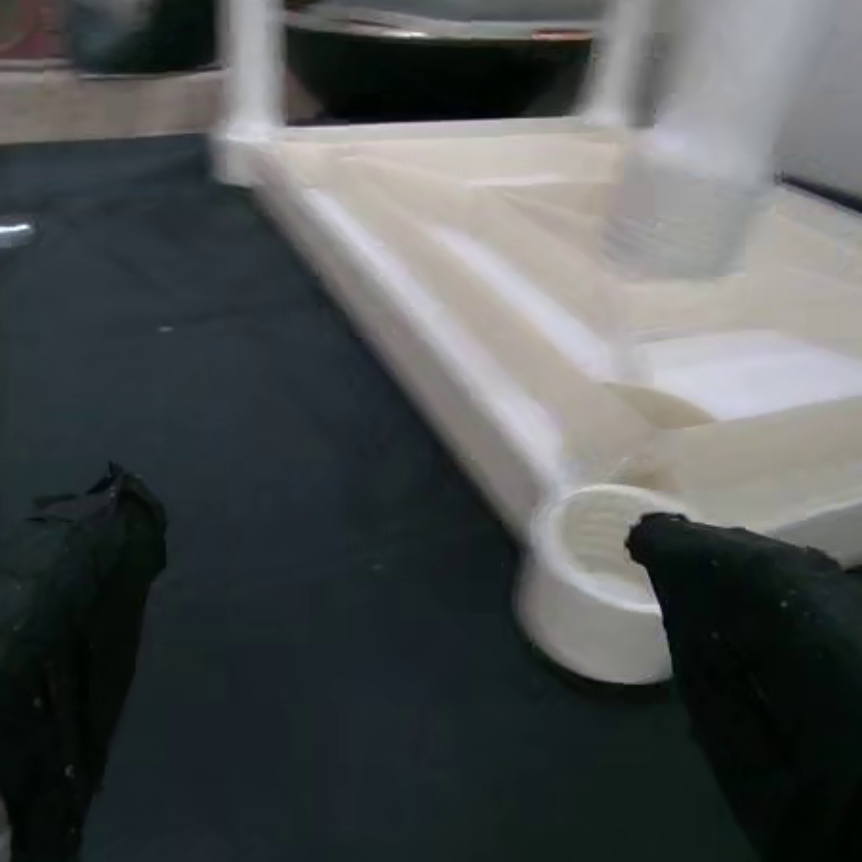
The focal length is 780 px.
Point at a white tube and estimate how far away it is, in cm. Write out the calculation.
Position in the image: (254, 48)
Endpoints: (225, 77), (282, 80)
Size in the image = sqrt((282 - 225)**2 + (80 - 77)**2) = 57 px
Actual size ~ 4.4 cm
Depth = focal length * actual size / size in the image = 780 * 4.4 / 57 = 60.2 cm
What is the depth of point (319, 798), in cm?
21.1
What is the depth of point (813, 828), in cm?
6.9
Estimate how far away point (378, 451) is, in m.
0.342
